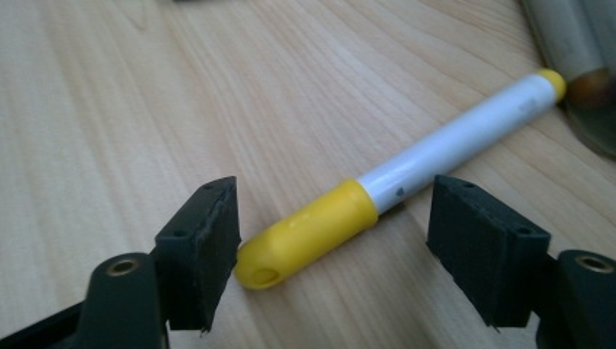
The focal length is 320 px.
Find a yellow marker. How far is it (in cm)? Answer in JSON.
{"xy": [345, 211], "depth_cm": 10.0}
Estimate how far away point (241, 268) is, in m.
0.099
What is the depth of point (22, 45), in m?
0.155
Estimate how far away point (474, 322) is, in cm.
9.7
